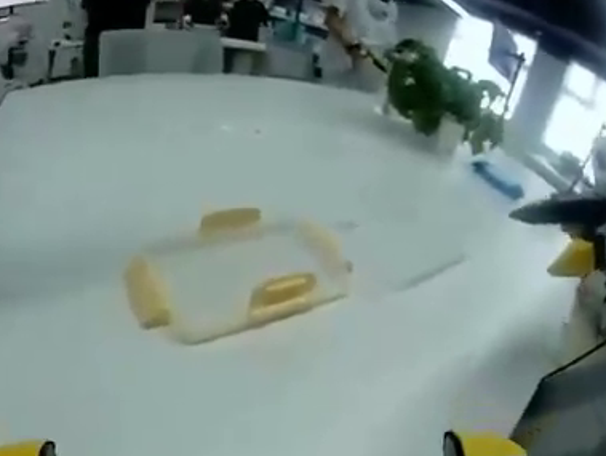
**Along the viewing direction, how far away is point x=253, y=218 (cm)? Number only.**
32.8

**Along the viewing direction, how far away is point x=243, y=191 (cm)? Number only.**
41.5

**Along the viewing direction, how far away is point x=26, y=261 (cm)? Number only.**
22.8

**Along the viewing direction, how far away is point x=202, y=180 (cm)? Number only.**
41.4

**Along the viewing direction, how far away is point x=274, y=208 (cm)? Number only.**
39.8

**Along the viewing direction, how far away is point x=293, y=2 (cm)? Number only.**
360.4

